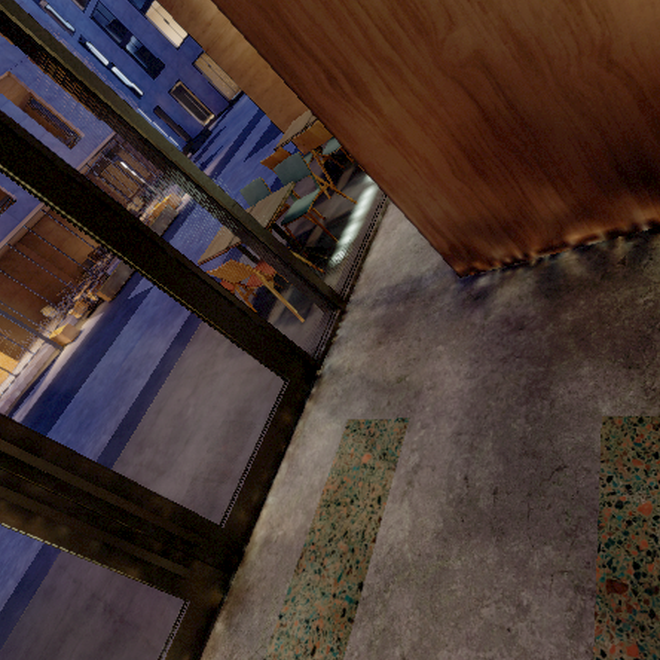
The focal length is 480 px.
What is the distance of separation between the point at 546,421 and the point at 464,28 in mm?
1697

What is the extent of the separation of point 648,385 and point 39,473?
2768mm

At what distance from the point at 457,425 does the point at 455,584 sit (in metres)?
0.70

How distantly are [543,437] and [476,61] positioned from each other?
163 centimetres

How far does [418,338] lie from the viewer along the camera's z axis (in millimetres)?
3060

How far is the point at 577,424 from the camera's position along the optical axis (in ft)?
6.68

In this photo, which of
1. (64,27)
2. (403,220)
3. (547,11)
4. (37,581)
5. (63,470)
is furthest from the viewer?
(64,27)

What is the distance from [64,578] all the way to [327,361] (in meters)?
3.25

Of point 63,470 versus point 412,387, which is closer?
point 63,470

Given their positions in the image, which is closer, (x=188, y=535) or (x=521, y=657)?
(x=521, y=657)

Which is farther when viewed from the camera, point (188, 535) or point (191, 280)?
point (191, 280)

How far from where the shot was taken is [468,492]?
7.28ft

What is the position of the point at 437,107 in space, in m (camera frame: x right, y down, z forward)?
(0.51, -1.06, 2.13)

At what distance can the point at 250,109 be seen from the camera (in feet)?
74.9

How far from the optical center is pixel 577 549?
180 centimetres

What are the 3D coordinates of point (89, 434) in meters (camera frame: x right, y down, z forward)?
(-3.98, 1.67, 8.18)

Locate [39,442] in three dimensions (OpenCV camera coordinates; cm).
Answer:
(-143, 53, 243)

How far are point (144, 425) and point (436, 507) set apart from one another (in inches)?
162

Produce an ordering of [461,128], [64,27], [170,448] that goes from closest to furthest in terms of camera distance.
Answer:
[461,128]
[170,448]
[64,27]

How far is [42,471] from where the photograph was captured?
2.43 metres

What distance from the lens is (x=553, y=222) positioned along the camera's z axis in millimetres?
2465

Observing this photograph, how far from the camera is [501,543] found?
6.56 feet

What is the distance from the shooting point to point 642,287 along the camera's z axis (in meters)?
2.16
